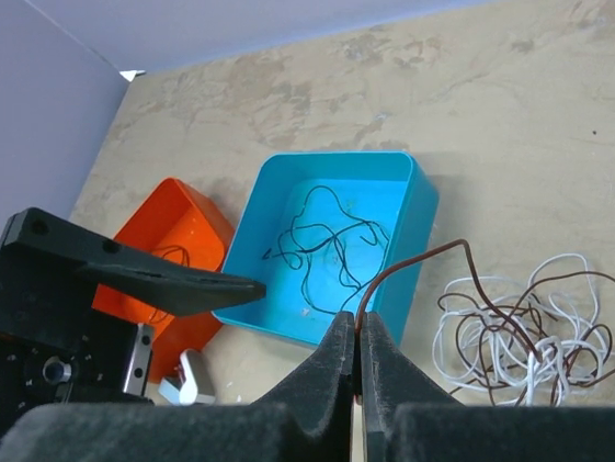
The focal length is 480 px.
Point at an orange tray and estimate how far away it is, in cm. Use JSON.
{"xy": [178, 227], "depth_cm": 62.9}
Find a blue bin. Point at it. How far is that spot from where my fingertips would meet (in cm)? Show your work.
Where the fingertips would meet: at (357, 319), depth ≈ 15.0 cm
Blue bin: at (384, 191), depth ≈ 48.7 cm
Forward = object depth - fingertip depth = 48.7 - 15.0 = 33.7 cm
Right of the fingertips ≈ 2.3 cm
Down from the fingertips ≈ -9.6 cm
Distance = √(forward² + right² + down²) = √(33.7² + 2.3² + (-9.6)²) = 35.1 cm
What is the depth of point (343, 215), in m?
0.502
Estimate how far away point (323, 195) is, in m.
0.523
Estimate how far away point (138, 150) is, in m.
0.754
